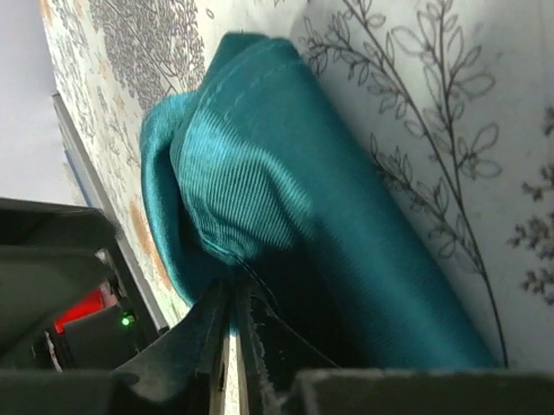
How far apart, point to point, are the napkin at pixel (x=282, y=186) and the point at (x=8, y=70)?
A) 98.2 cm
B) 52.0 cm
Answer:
B) 52.0 cm
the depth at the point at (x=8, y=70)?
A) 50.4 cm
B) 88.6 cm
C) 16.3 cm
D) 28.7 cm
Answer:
A) 50.4 cm
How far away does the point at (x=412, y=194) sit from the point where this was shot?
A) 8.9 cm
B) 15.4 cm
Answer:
A) 8.9 cm
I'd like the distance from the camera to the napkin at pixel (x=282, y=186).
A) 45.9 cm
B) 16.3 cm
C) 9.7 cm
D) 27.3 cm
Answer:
C) 9.7 cm
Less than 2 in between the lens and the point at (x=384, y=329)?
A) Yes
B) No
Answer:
B) No
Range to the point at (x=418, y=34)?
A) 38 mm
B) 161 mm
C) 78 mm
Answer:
C) 78 mm
